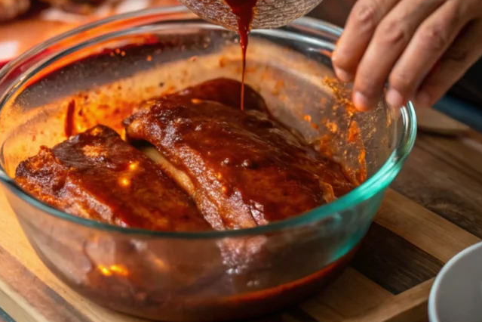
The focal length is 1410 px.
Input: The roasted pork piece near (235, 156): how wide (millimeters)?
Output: 75 mm
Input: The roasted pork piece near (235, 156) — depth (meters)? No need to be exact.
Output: 0.80 m
